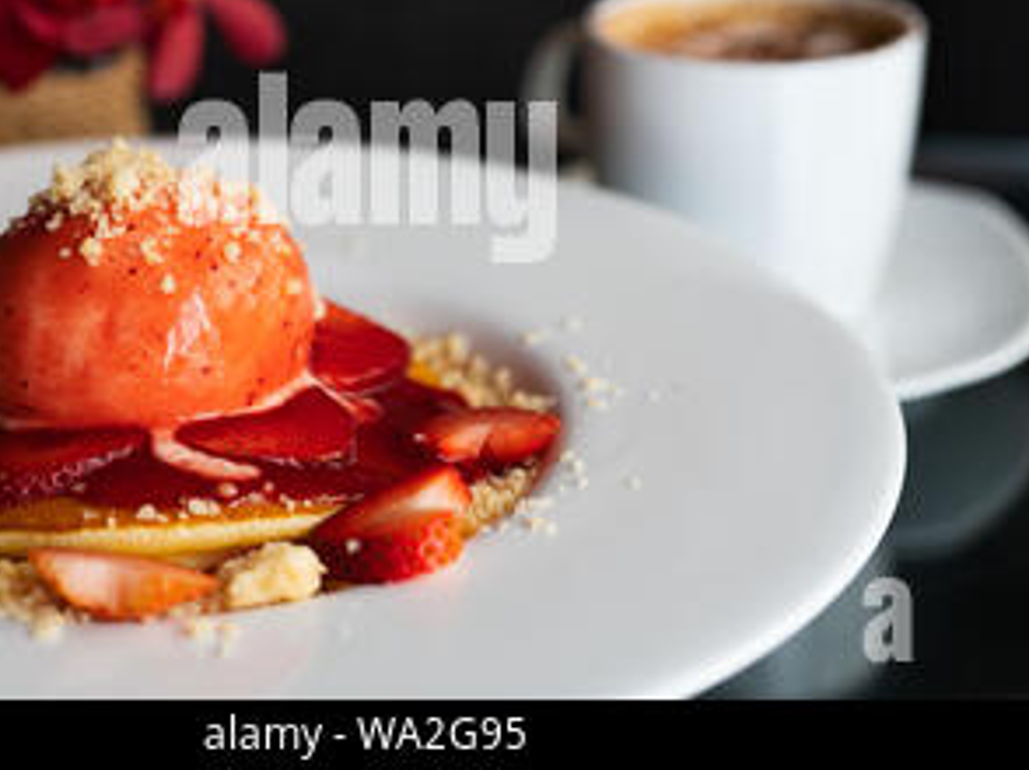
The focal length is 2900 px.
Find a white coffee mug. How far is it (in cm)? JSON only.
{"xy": [754, 131], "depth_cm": 64.7}
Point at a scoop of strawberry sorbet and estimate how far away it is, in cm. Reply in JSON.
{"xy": [138, 299], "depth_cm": 54.1}
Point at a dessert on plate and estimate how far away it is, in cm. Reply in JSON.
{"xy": [138, 418], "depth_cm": 54.3}
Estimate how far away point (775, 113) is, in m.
0.644
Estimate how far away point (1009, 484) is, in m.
0.594
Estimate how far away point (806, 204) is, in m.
0.655
